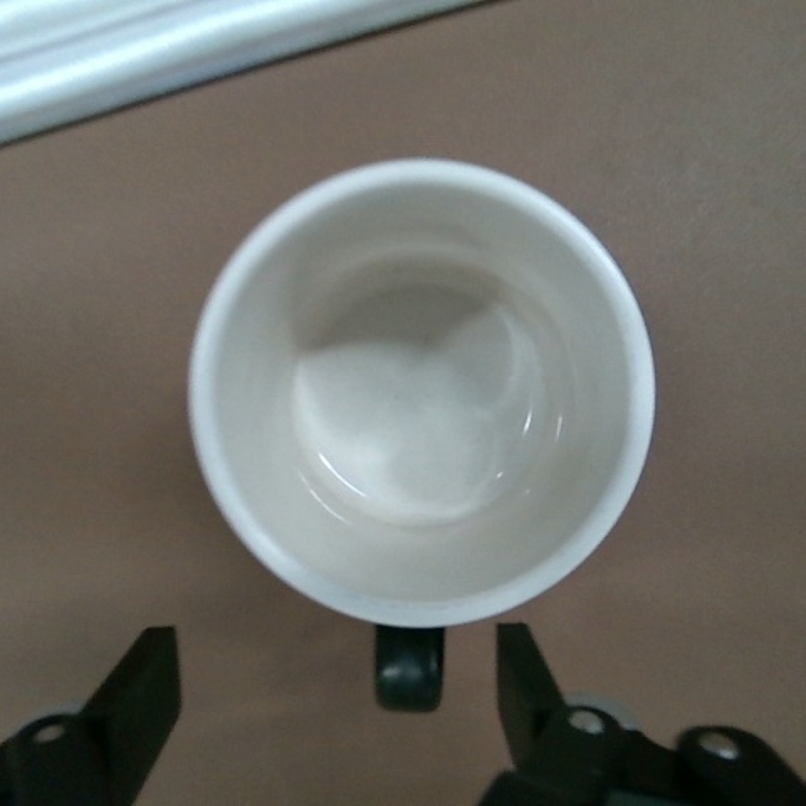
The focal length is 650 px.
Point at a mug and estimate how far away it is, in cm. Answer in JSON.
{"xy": [422, 387], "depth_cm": 20.4}
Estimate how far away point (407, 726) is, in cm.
21.1
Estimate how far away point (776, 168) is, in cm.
20.2
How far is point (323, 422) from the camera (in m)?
0.204
